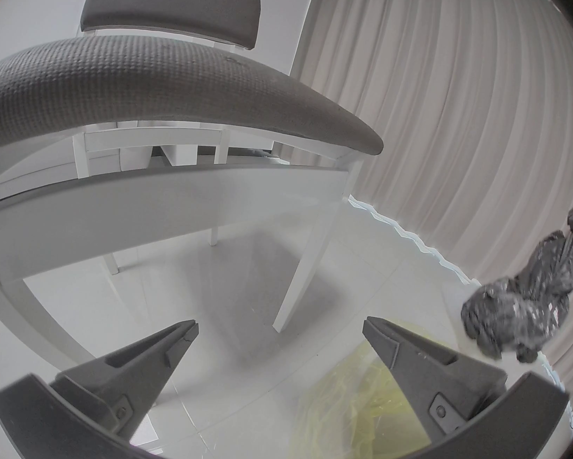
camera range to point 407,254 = 964 millimeters.
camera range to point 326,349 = 400 millimeters.
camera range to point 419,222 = 1149 millimeters.
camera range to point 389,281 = 698 millimeters.
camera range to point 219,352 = 331 millimeters.
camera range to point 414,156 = 1078 millimeters.
